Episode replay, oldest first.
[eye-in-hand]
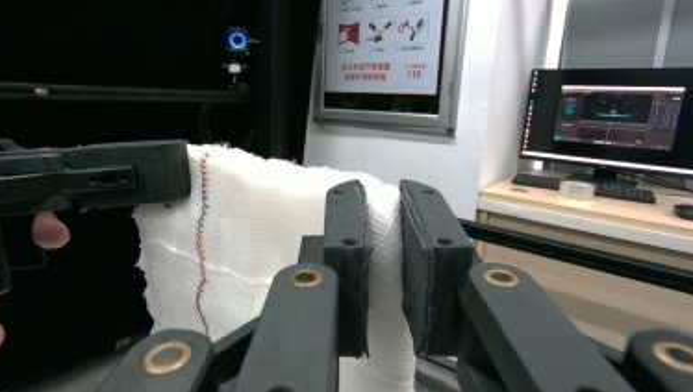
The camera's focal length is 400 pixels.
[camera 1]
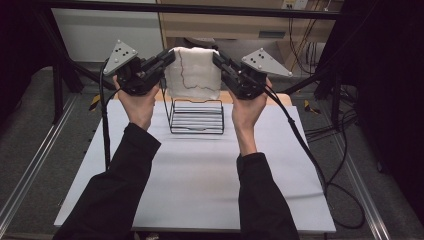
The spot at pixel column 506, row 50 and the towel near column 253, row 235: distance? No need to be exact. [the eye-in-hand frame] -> around 5ft
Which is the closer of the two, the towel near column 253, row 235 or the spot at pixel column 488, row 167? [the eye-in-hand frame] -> the towel near column 253, row 235
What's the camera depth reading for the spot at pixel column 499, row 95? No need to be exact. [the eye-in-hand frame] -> around 5ft
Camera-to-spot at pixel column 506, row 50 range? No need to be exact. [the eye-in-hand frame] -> around 4ft
